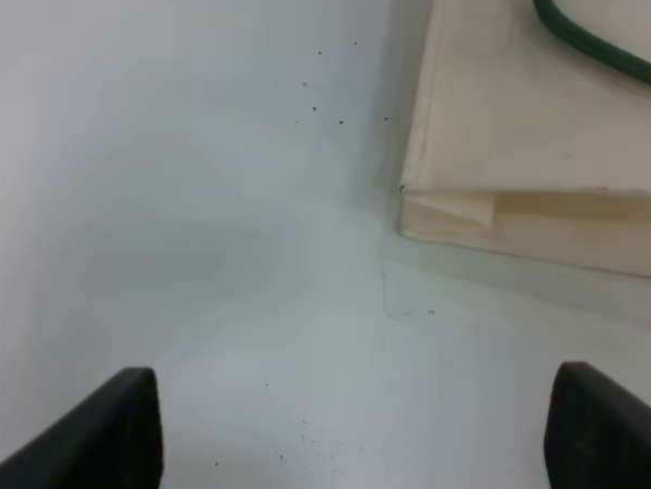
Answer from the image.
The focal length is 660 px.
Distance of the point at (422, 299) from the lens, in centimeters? 39.2 centimeters
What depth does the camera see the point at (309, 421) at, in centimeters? 34.8 centimeters
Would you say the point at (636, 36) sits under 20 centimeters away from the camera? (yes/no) no
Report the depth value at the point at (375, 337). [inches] 14.8 inches
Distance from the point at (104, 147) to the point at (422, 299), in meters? 0.230 meters
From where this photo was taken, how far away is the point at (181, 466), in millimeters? 331 millimeters
